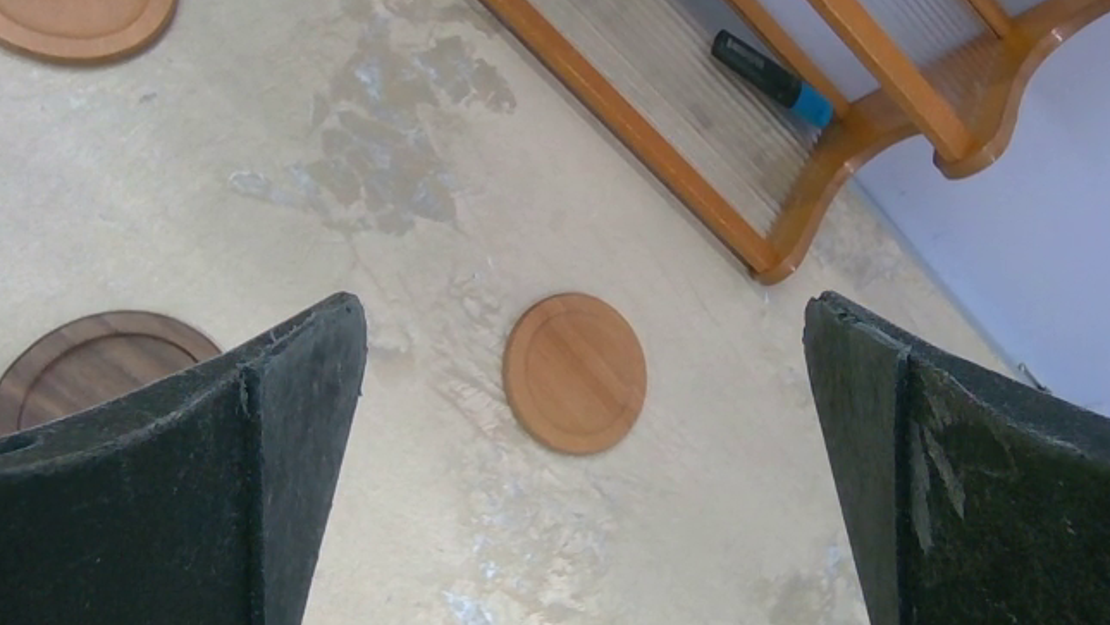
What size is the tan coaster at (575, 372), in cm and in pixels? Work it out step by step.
Real size ≈ 9.0 cm
Edges: (574, 293), (574, 455)
Apparent size = 455 - 293 = 162 px
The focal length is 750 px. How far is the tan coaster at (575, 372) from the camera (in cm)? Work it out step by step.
Distance = focal length × real size / apparent size = 750 × 9.0 / 162 = 41.7 cm
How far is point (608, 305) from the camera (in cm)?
44.3
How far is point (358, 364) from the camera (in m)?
0.145
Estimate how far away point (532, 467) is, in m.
0.396
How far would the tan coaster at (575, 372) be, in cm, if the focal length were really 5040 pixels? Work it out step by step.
Distance = focal length × real size / apparent size = 5040 × 9.0 / 162 = 280.0 cm
